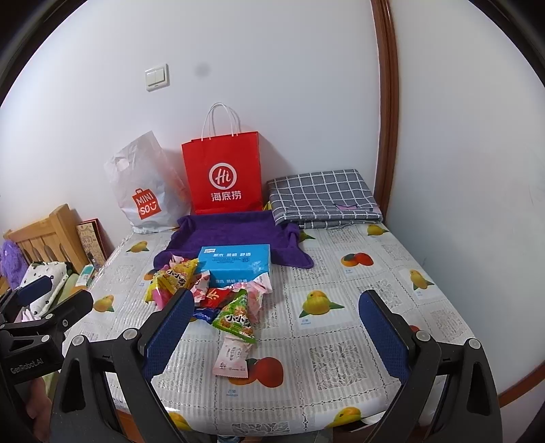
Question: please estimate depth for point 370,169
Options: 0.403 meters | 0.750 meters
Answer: 0.750 meters

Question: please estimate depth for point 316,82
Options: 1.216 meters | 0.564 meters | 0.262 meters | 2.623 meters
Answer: 0.564 meters

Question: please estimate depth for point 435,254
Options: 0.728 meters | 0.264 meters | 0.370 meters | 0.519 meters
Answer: 0.519 meters

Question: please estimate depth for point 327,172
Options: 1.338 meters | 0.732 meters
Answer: 0.732 meters

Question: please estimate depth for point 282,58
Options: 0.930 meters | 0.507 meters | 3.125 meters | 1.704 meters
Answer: 0.507 meters

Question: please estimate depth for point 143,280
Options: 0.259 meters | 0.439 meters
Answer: 0.439 meters

